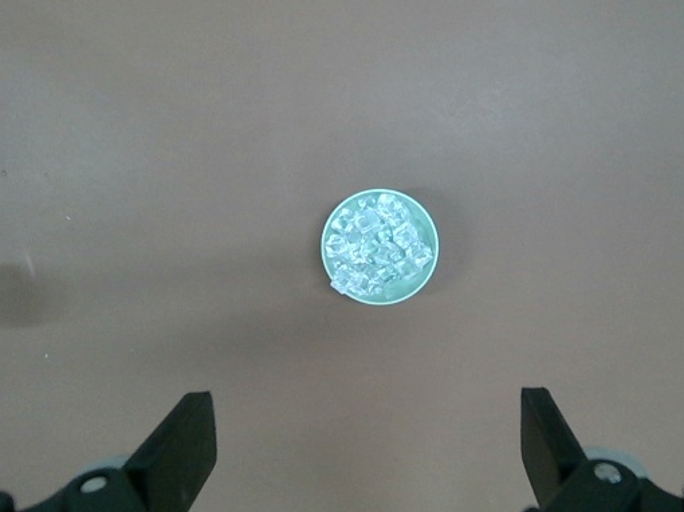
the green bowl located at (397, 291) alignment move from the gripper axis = right by 0.9 cm, down by 8.7 cm
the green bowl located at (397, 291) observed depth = 61.0 cm
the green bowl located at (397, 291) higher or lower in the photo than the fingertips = higher
